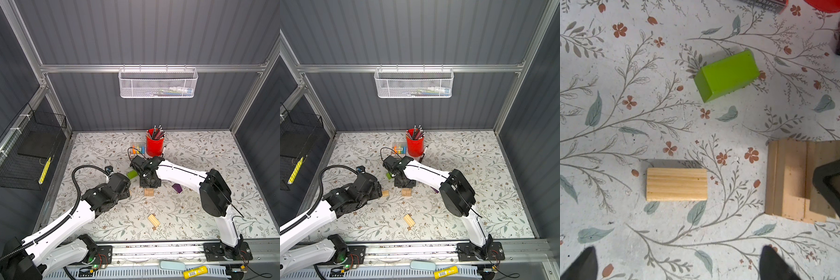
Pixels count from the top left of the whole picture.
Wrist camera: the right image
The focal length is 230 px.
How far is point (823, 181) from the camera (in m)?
0.19
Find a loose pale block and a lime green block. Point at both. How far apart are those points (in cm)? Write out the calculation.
Loose pale block: pixel (676, 184), depth: about 22.1 cm
Lime green block: pixel (727, 75), depth: about 23.9 cm
Offset in the image plane: about 11.5 cm
Depth offset = 23.9 - 22.1 = 1.8 cm
Straight-line distance = sqrt(offset in the image plane^2 + depth offset^2) = sqrt(11.5^2 + 1.8^2) = 11.6 cm
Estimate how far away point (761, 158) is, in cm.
26.0
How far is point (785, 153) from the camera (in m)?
0.23
